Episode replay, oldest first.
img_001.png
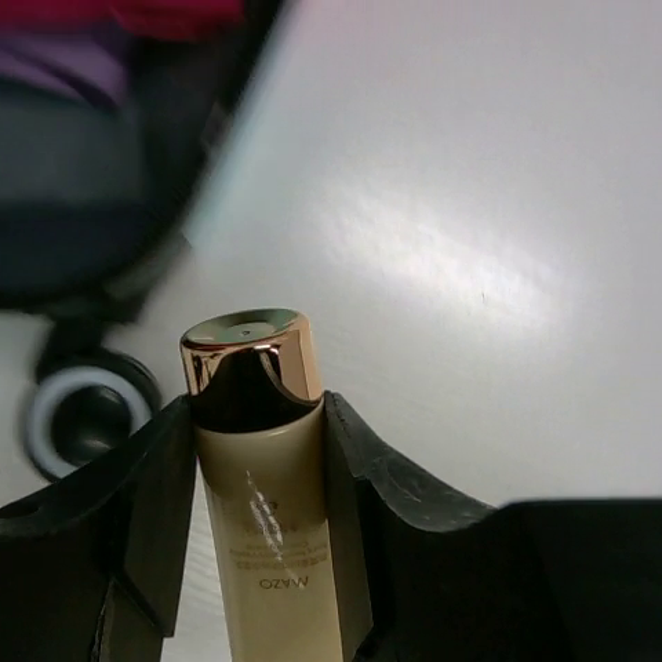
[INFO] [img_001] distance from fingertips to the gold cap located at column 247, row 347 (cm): 3.5
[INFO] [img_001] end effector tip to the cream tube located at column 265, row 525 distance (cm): 3.3
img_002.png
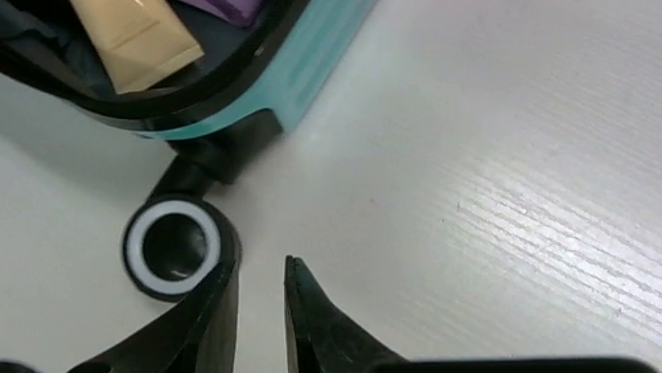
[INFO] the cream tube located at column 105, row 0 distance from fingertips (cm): 16.1
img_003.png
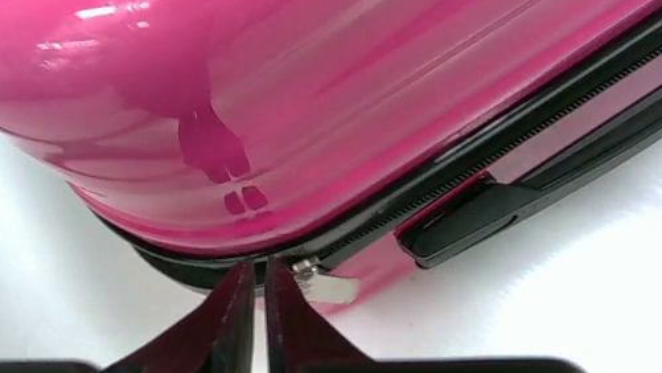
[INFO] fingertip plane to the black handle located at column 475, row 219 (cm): 4.5
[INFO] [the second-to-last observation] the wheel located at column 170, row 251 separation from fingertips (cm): 14.3
